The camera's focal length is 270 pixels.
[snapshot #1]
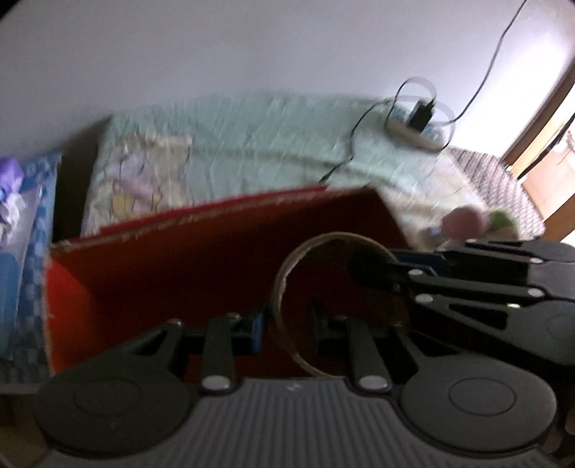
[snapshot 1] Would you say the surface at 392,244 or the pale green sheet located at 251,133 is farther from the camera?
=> pale green sheet located at 251,133
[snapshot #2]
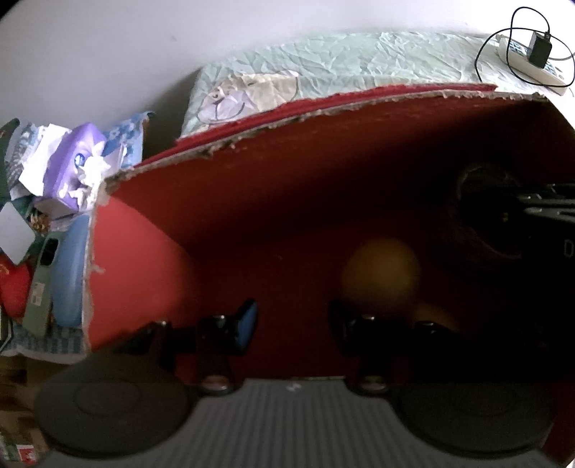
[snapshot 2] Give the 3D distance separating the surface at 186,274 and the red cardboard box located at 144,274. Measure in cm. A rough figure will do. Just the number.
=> 6
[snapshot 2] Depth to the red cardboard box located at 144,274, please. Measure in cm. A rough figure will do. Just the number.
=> 14
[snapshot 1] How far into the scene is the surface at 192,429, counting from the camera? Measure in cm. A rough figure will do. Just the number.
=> 4
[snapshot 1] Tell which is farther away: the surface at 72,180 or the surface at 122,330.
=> surface at 72,180
